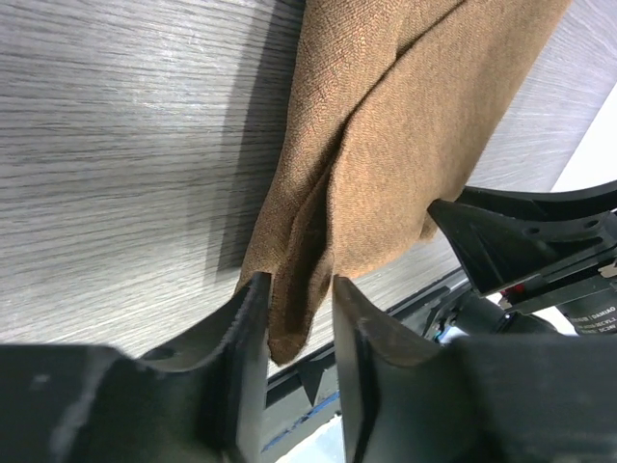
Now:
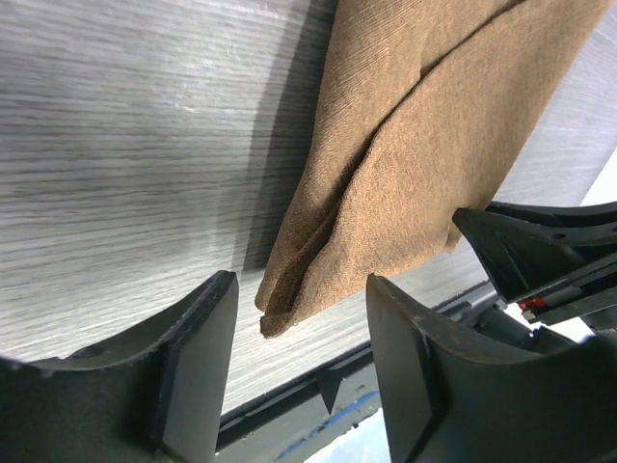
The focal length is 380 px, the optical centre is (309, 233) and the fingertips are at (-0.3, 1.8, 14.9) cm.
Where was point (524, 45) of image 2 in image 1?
[496, 28]
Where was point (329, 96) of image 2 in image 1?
[303, 90]
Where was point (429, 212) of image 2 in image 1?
[405, 204]
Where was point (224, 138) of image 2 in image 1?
[190, 135]
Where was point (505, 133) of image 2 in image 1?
[474, 117]
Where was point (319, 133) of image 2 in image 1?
[294, 129]
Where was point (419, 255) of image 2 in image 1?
[394, 249]
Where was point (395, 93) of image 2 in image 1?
[370, 82]
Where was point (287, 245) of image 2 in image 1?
[264, 246]
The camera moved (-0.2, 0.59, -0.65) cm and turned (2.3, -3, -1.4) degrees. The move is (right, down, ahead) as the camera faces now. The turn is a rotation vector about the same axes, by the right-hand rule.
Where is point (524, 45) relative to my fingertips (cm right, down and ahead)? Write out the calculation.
Match in image 1: (496, 28)
Lens distortion: small
Corrected for the turn = (496, 28) rotated by (-2.3, 3, 1.4) degrees = (522, 47)
Parallax in x = 522 - 524 = -2 px, too small to triangulate
Depth by eye ≈ 22.2 cm
Right of the camera ≈ 12.8 cm
Down from the camera ≈ -11.1 cm
Offset = (right, down, depth) - fingertips = (12.8, -11.1, 22.2) - (-0.3, 1.8, 14.9) = (13.1, -12.9, 7.3) cm
Would the fingertips close on that exact spot? no
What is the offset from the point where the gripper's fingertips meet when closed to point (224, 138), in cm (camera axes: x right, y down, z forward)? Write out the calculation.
Match in image 1: (190, 135)
Lens distortion: small
Corrected for the turn = (190, 135) rotated by (-2.3, 3, 1.4) degrees = (215, 150)
Parallax in y = 150 - 138 = 12 px
Pixels from centre = 150 - 233 = -83 px
Depth = (focal length × move down - pixels from centre × move ahead) / parallax = (380 × 0.59 - (-83) × (-0.65)) / 12 = (224.2 - 53.95) / 12 = 170.25 / 12 = 14.2 cm
Right of the camera = (x - centre x) × depth / focal length = (224 - 309) × 14.2 / 380 = -3.2 cm
Down from the camera = (y - centre y) × depth / focal length = (138 - 233) × 14.2 / 380 = -3.5 cm
Offset = (right, down, depth) - fingertips = (-3.2, -3.5, 14.2) - (-0.3, 1.8, 14.9) = (-2.9, -5.3, -0.7) cm
Would the fingertips close on that exact spot? no
